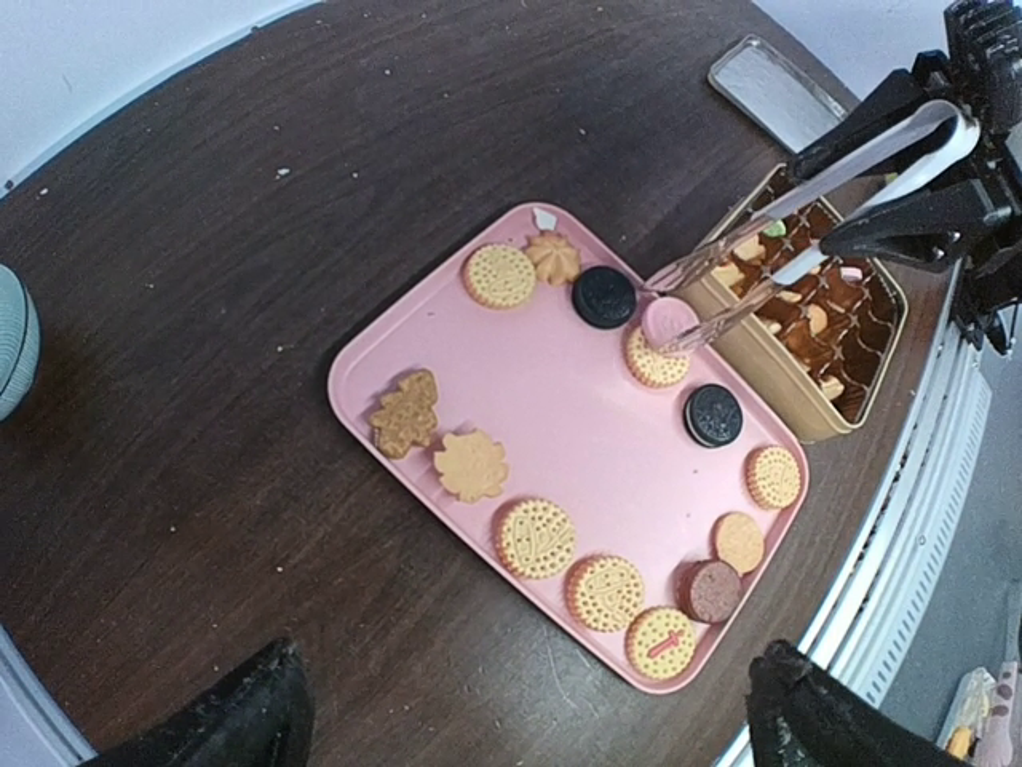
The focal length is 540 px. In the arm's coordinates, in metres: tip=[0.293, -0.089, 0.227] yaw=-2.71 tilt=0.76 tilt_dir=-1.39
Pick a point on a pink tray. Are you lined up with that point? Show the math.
Pink tray: pixel (598, 443)
Spot straight below the gripper: (443, 602)
Gap right in the image: about 0.097 m
Gap up in the image: about 0.102 m
Image right, in the arm's axes = (cos(yaw), sin(yaw)) = (cos(-2.71), sin(-2.71)) = (-0.908, -0.418)
Image up, in the arm's axes = (-sin(yaw), cos(yaw)) = (0.418, -0.908)
Move = gap right * image right + gap up * image up = 0.097 * (-0.908, -0.418) + 0.102 * (0.418, -0.908) = (-0.045, -0.133) m
Target = tip + move = (0.293, -0.089) + (-0.045, -0.133) = (0.248, -0.222) m
Length of the move = sqrt((-0.045)^2 + (-0.133)^2) = 0.140 m
Lined up (within 0.02 m)? 0.140 >= 0.02, so no
